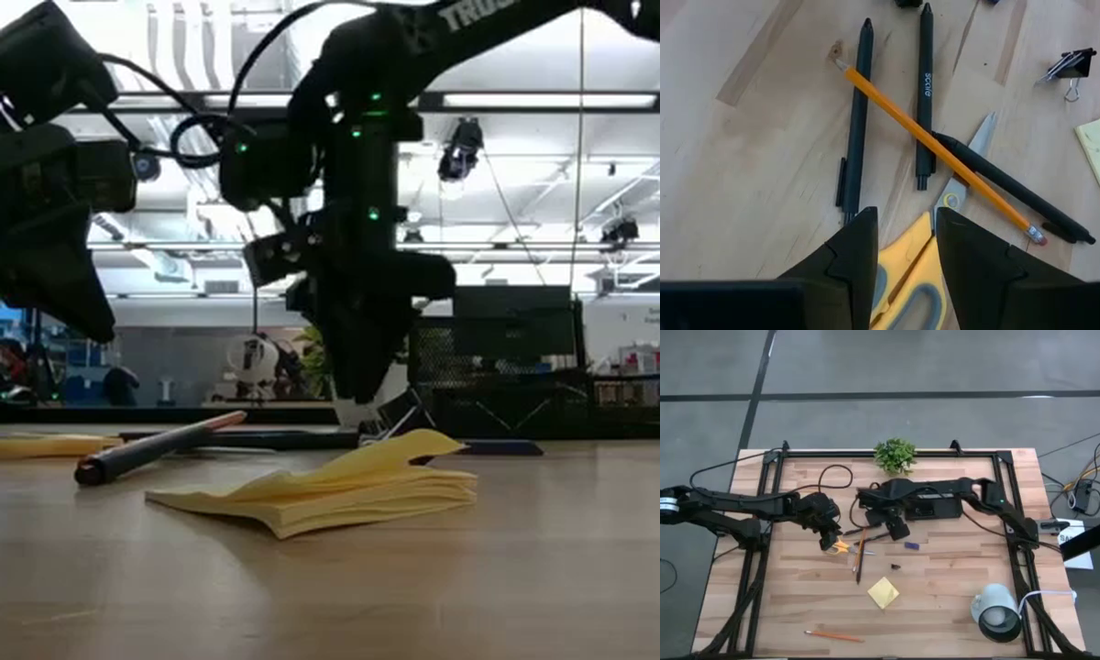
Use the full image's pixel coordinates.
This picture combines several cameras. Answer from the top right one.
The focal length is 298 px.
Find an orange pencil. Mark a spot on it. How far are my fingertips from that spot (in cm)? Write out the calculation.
Where the fingertips would meet: pixel (909, 220), depth ~ 11.0 cm
Orange pencil: pixel (934, 145), depth ~ 18.7 cm
Forward = object depth - fingertip depth = 18.7 - 11.0 = 7.7 cm
Right of the fingertips ~ 2.3 cm
Down from the fingertips ~ -3.3 cm
Distance = sqrt(forward**2 + right**2 + down**2) = sqrt(7.7**2 + 2.3**2 + (-3.3)**2) = 8.7 cm
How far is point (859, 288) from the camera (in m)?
0.065
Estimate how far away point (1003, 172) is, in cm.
20.3
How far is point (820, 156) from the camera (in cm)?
18.0
